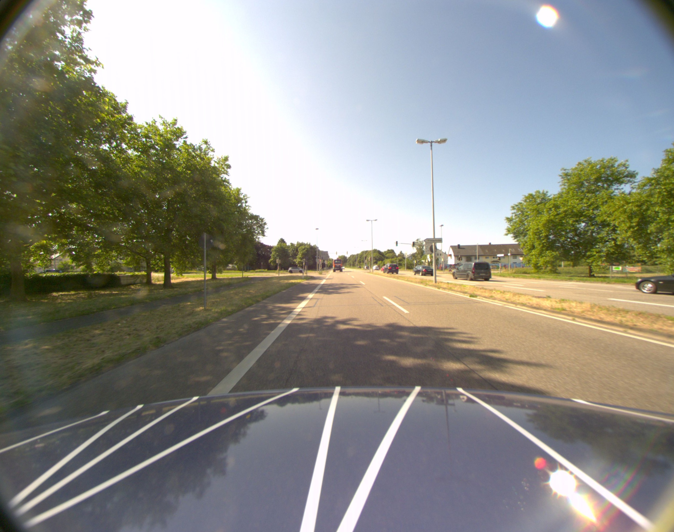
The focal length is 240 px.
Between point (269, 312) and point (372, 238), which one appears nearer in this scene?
point (269, 312)

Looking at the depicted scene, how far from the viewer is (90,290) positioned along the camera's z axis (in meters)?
23.4

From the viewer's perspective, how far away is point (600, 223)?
103ft

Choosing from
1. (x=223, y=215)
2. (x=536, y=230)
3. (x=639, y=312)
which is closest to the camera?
(x=639, y=312)

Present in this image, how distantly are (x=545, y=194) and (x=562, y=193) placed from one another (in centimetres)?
241

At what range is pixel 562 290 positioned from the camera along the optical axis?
46.1 ft

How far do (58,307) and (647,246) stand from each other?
48.8 metres

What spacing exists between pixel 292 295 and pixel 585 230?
130 feet

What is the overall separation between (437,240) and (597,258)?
28542 mm

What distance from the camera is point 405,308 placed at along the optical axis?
907 centimetres

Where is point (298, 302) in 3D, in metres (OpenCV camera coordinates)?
(-1.89, 1.60, 11.21)

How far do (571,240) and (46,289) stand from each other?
6001 cm

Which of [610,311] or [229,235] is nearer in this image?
[610,311]

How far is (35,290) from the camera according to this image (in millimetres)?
20057

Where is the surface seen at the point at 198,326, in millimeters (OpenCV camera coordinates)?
(-4071, 1676, 6866)

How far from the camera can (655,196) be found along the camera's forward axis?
71.0ft

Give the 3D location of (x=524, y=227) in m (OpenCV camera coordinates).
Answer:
(31.88, -7.01, 40.54)

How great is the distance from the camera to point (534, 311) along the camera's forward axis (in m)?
7.41

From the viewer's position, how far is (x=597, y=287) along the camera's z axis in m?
16.6

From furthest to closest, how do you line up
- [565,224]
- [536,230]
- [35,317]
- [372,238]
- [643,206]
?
[372,238] > [536,230] > [565,224] > [643,206] > [35,317]

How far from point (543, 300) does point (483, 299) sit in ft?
7.81

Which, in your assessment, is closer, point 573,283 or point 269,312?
point 269,312

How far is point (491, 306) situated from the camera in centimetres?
878
